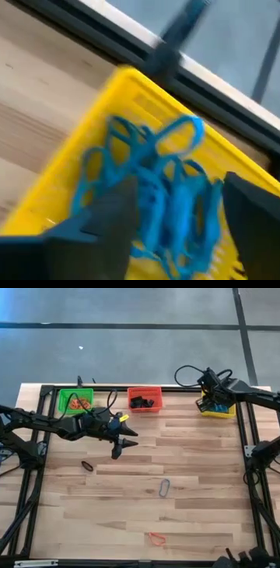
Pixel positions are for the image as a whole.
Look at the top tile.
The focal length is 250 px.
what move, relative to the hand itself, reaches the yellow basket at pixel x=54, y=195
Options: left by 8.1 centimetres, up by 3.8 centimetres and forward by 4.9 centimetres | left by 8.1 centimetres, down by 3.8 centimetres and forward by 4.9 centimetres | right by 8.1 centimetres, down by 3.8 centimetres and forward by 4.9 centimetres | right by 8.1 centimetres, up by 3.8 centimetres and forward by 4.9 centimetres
left by 8.1 centimetres, down by 3.8 centimetres and forward by 4.9 centimetres
